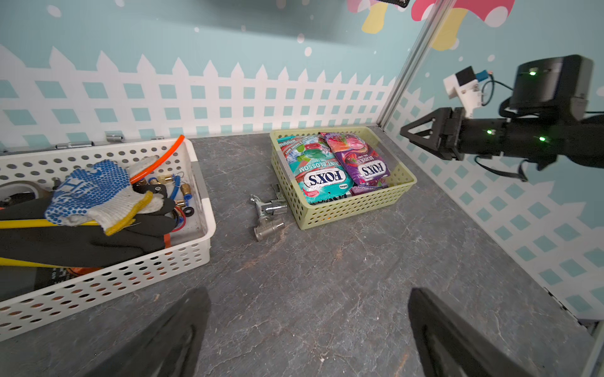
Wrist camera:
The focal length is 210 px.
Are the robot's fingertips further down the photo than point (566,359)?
no
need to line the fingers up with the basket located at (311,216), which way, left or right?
right
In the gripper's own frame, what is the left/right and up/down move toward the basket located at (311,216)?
right: 1.2 centimetres, down: 13.9 centimetres
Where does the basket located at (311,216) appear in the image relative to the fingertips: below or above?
above
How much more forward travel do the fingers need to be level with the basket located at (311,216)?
25.6 centimetres
